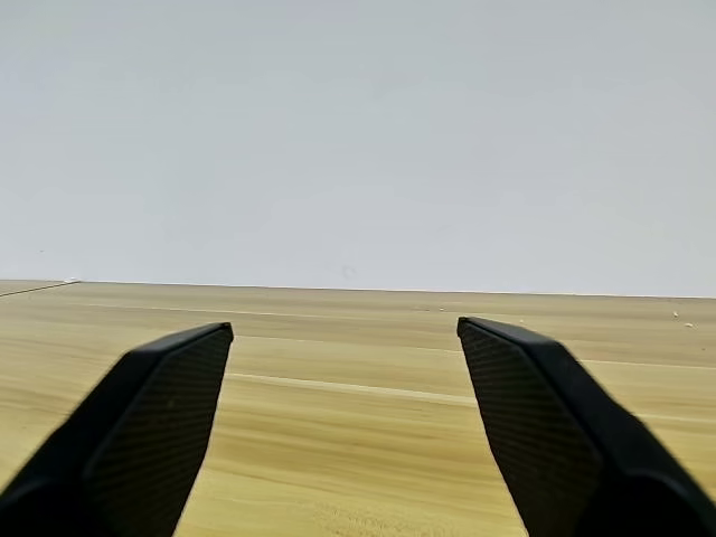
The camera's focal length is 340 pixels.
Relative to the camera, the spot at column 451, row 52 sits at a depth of 0.469 meters.
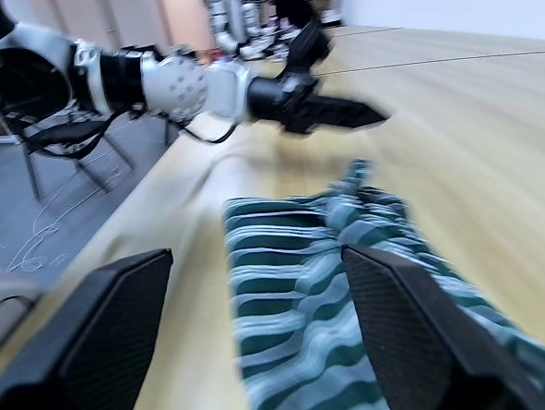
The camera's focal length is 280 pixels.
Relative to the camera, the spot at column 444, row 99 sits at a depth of 0.478 meters.
